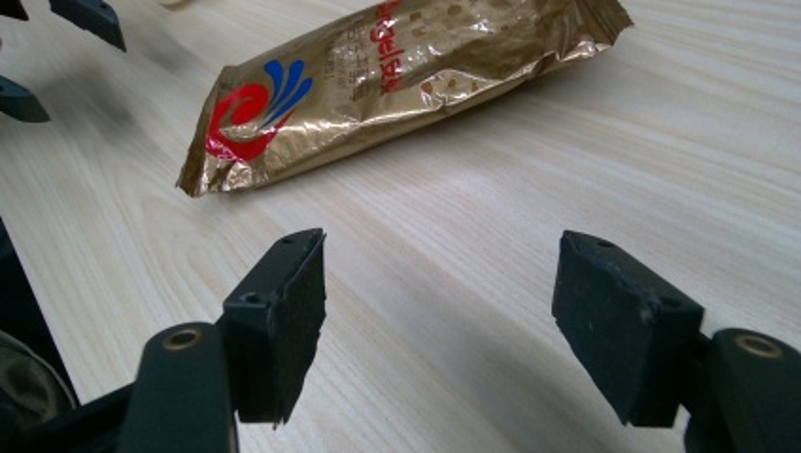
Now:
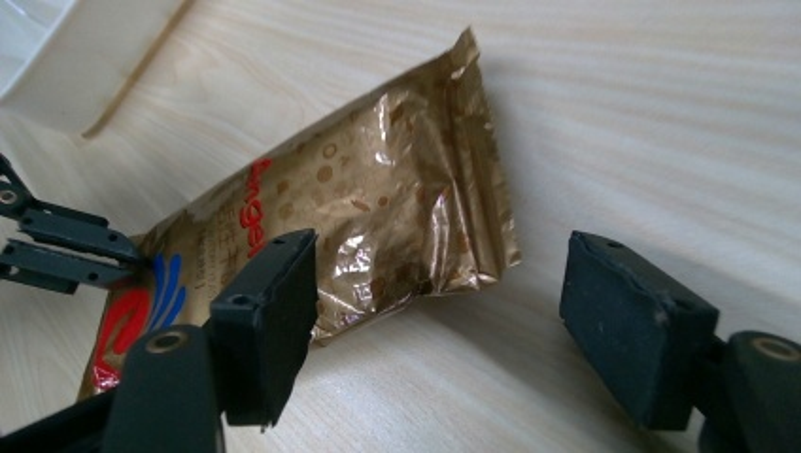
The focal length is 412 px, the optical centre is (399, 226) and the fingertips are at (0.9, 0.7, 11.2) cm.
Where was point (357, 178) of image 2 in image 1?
[484, 13]
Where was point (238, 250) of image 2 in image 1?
[368, 56]
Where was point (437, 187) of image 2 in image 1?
[556, 9]
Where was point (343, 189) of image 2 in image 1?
[471, 20]
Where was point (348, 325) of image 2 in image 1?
[481, 91]
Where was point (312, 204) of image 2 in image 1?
[443, 28]
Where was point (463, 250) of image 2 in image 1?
[583, 32]
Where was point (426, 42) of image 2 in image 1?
out of view
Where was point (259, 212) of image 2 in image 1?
[391, 32]
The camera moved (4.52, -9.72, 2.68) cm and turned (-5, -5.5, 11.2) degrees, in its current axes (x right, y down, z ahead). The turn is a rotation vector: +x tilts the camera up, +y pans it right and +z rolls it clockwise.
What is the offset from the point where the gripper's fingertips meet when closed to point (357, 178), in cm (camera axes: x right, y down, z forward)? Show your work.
Same point in image 1: (484, 13)
Lens distortion: small
Without the rotation = (484, 13) rotated by (5, 5.5, -11.2) degrees = (481, -57)
Parallax in y = -57 − 178 = -235 px
Pixels from centre = -57 − 226 = -283 px
Depth = (focal length × move down − pixels from centre × move ahead) / parallax = (412 × (-9.72) − (-283) × 2.68) / (-235) = (-4004.64 − (-758.44)) / (-235) = -3246.2 / (-235) = 13.8 cm
Right of the camera = (x − centre x) × depth / focal length = (357 − 399) × 13.8 / 412 = -1.4 cm
Down from the camera = (y − centre y) × depth / focal length = (178 − 226) × 13.8 / 412 = -1.6 cm
From the fingertips = (right, down, depth) − fingertips = (-1.4, -1.6, 13.8) − (0.9, 0.7, 11.2) = (-2.3, -2.3, 2.6) cm
Would the fingertips close on that exact spot? no
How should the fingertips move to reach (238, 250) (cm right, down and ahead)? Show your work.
Same point in image 1: (368, 56)
Lens distortion: small
Without the rotation = (368, 56) rotated by (5, 5.5, -11.2) degrees = (370, 20)
Parallax in y = 20 − 250 = -230 px
Pixels from centre = 20 − 226 = -206 px
Depth = (focal length × move down − pixels from centre × move ahead) / parallax = (412 × (-9.72) − (-206) × 2.68) / (-230) = (-4004.64 − (-552.08)) / (-230) = -3452.56 / (-230) = 15.0 cm
Right of the camera = (x − centre x) × depth / focal length = (238 − 399) × 15.0 / 412 = -5.9 cm
Down from the camera = (y − centre y) × depth / focal length = (250 − 226) × 15.0 / 412 = 0.9 cm
From the fingertips = (right, down, depth) − fingertips = (-5.9, 0.9, 15.0) − (0.9, 0.7, 11.2) = (-6.8, 0.2, 3.8) cm
Would the fingertips close on that exact spot? no
